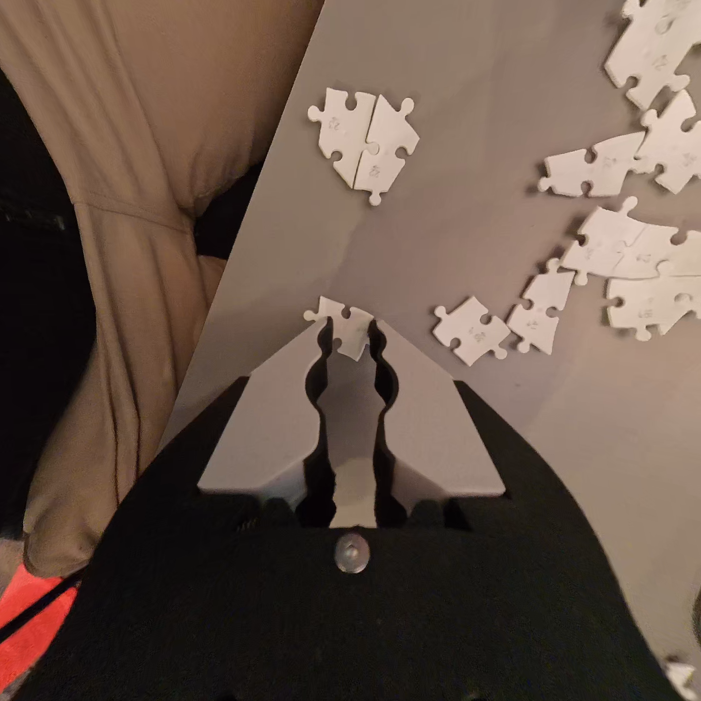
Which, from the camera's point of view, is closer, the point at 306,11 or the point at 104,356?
the point at 104,356

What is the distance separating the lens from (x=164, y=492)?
62 millimetres

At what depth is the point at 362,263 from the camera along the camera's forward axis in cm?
15.1

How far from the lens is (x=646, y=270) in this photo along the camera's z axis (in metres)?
0.137

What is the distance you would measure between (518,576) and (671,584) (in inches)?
8.22

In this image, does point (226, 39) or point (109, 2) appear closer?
point (109, 2)

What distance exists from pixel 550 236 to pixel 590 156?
0.124 ft

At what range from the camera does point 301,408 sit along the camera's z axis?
0.083 metres

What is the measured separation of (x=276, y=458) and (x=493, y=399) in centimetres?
12.7

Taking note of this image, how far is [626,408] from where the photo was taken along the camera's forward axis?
150mm

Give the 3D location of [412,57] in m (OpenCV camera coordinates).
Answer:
(0.029, -0.134, 0.135)

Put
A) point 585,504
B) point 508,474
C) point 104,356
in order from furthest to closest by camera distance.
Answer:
point 104,356, point 585,504, point 508,474

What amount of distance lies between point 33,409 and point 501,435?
8.75 inches

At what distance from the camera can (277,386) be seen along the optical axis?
0.299ft

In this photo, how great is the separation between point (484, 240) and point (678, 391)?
0.403 feet

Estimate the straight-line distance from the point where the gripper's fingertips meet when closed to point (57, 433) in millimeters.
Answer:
203

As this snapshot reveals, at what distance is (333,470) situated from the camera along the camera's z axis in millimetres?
169

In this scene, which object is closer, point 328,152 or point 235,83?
point 328,152

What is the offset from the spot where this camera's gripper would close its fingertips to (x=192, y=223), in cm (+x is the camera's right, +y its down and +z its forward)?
(-15.1, -10.6, 12.8)

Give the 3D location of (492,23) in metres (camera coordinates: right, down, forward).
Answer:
(0.063, -0.145, 0.130)

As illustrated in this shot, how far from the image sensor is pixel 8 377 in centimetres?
13.9

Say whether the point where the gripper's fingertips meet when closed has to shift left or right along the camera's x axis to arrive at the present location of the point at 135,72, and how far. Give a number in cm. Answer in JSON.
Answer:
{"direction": "left", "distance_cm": 13.6}

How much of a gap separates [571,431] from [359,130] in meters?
0.185

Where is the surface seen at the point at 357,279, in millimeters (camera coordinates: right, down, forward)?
(4, -37, 152)

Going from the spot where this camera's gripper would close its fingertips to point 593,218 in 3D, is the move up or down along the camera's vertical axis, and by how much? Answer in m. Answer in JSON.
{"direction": "up", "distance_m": 0.045}

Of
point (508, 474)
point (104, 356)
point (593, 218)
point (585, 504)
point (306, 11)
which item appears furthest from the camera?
point (306, 11)

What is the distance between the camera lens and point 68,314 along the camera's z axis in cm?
16.2
